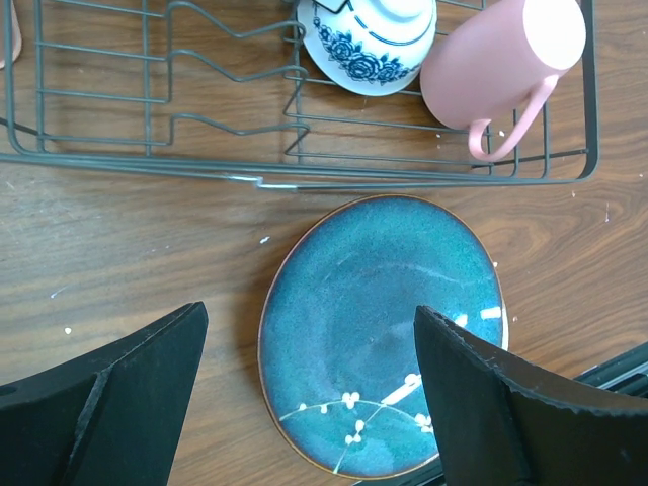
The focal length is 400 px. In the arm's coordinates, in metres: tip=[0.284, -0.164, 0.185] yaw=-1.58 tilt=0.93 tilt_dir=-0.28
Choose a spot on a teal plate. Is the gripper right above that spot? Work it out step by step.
Teal plate: at (340, 375)
Spot straight below the gripper: (241, 285)
Offset right in the picture ≈ 0.070 m
Offset up in the picture ≈ -0.067 m
Picture right, in the arm's axes = (cos(yaw), sin(yaw)) = (cos(-1.58), sin(-1.58)) = (-0.009, -1.000)
Picture up, in the arm's axes = (-sin(yaw), cos(yaw)) = (1.000, -0.009)
Move = offset right * picture right + offset up * picture up = 0.070 * (-0.009, -1.000) + (-0.067) * (1.000, -0.009) = (-0.068, -0.069) m
Goal = tip + move = (0.284, -0.164) + (-0.068, -0.069) = (0.216, -0.233) m
Length of the move = sqrt((-0.068)^2 + (-0.069)^2) = 0.097 m
Lined up (within 0.02 m)? 0.097 >= 0.02, so no
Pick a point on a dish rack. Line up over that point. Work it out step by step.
Dish rack: at (451, 171)
Spot straight below the gripper: (241, 285)
Offset right in the picture ≈ 0.202 m
Offset up in the picture ≈ 0.109 m
Picture right, in the arm's axes = (cos(yaw), sin(yaw)) = (cos(-1.58), sin(-1.58)) = (-0.009, -1.000)
Picture up, in the arm's axes = (-sin(yaw), cos(yaw)) = (1.000, -0.009)
Move = offset right * picture right + offset up * picture up = 0.202 * (-0.009, -1.000) + 0.109 * (1.000, -0.009) = (0.107, -0.203) m
Goal = tip + move = (0.284, -0.164) + (0.107, -0.203) = (0.391, -0.367) m
Length of the move = sqrt(0.107^2 + (-0.203)^2) = 0.229 m
Lined up before the move (within 0.02 m)? 0.229 >= 0.02, so no
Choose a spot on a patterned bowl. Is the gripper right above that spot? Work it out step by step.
Patterned bowl: at (370, 46)
Spot straight below the gripper: (241, 285)
Offset right in the picture ≈ 0.080 m
Offset up in the picture ≈ 0.177 m
Picture right, in the arm's axes = (cos(yaw), sin(yaw)) = (cos(-1.58), sin(-1.58)) = (-0.009, -1.000)
Picture up, in the arm's axes = (-sin(yaw), cos(yaw)) = (1.000, -0.009)
Move = offset right * picture right + offset up * picture up = 0.080 * (-0.009, -1.000) + 0.177 * (1.000, -0.009) = (0.176, -0.082) m
Goal = tip + move = (0.284, -0.164) + (0.176, -0.082) = (0.460, -0.246) m
Length of the move = sqrt(0.176^2 + (-0.082)^2) = 0.194 m
Lined up (within 0.02 m)? 0.194 >= 0.02, so no
